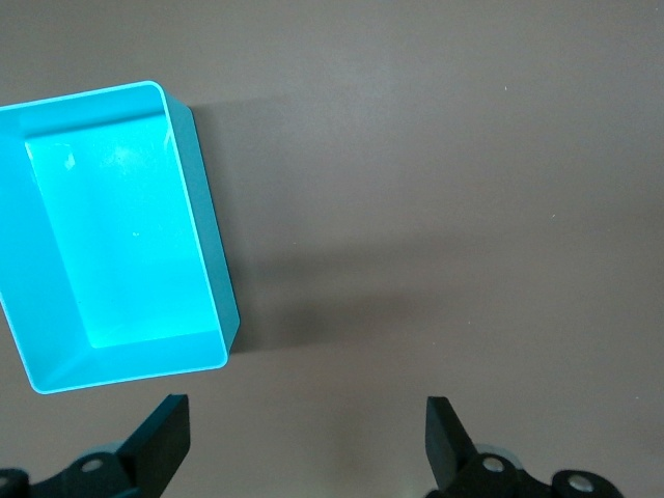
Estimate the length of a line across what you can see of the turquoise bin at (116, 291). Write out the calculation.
Physical size ≈ 31.9 cm
Opposite edges: (80, 93), (132, 378)
Apparent size = √((132 − 80)² + (378 − 93)²) = 290 px
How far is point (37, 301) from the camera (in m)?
0.487
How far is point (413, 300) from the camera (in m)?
0.554
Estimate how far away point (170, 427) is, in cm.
13.3
